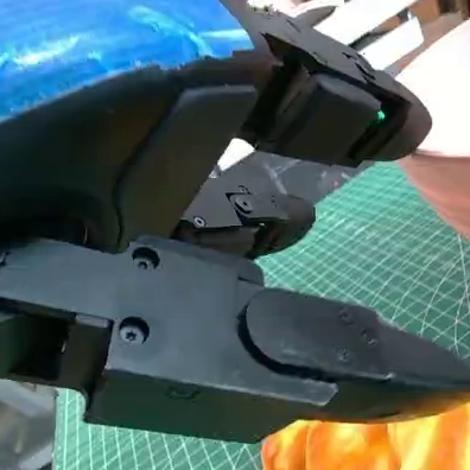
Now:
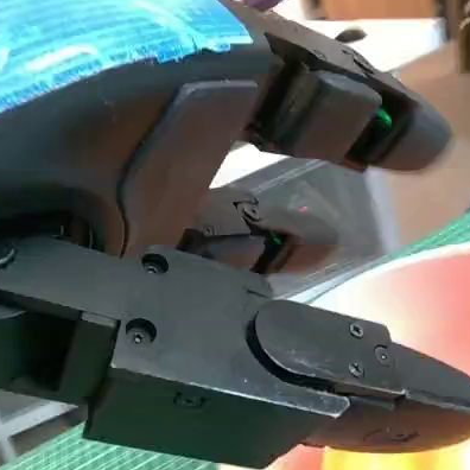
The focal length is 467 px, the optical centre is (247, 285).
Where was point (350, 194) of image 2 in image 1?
hidden
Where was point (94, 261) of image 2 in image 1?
on the gripper
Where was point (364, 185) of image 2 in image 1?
hidden
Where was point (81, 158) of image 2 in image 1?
on the gripper
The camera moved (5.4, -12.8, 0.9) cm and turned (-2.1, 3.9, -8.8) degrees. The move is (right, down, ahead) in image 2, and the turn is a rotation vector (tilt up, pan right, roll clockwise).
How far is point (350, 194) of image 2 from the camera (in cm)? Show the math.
Match in image 1: hidden, so can't triangulate
Depth by eye ≈ 119.1 cm
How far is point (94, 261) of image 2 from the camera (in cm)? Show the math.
Match in image 1: it moves with the camera, so can't triangulate
Depth by eye ≈ 6.7 cm
